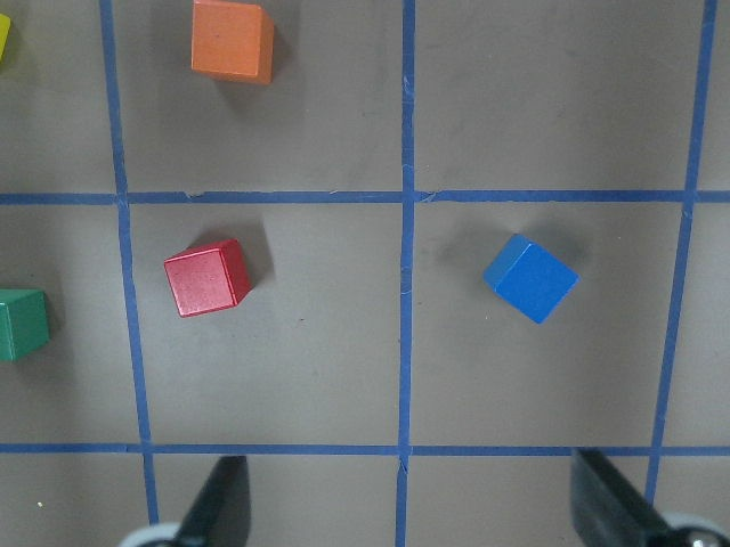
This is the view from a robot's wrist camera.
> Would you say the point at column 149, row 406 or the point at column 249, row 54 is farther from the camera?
the point at column 149, row 406
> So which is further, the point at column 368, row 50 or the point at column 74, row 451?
the point at column 74, row 451
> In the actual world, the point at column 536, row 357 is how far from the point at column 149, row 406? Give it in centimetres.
36.2 cm
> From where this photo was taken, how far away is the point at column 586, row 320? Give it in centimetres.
47.3 cm
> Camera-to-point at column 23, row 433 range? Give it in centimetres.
50.9 cm
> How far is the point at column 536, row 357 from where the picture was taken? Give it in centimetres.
48.1 cm
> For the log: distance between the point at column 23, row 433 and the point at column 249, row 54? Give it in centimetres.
41.8 cm
